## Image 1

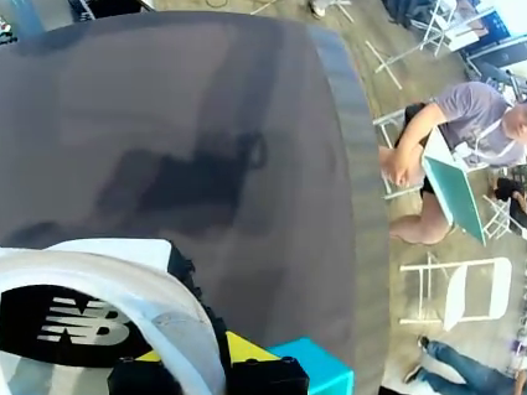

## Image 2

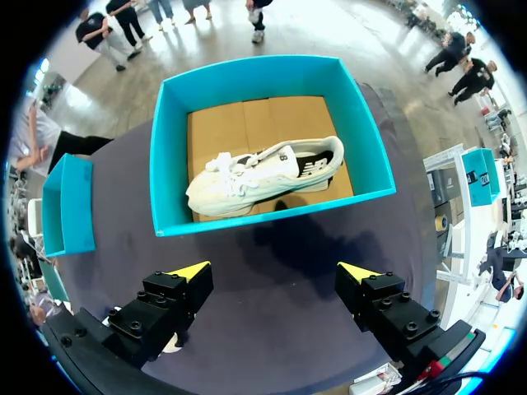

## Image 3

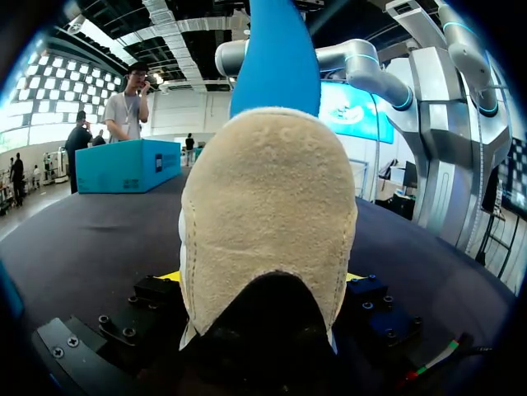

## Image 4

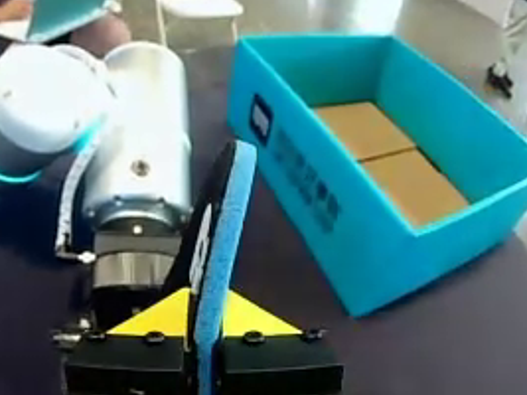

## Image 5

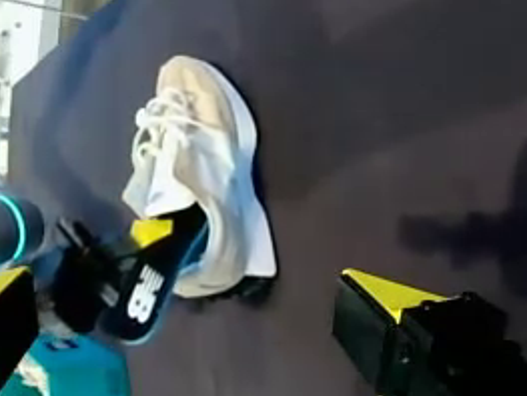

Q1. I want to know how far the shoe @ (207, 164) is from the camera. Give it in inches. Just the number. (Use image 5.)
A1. 16.7

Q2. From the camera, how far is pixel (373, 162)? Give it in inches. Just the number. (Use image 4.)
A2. 24.2

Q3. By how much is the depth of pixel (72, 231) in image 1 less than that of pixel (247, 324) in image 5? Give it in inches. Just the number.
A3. 7.0

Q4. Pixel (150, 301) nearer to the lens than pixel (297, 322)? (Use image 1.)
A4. Yes.

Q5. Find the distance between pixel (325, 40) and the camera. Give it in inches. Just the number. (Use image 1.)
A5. 21.1

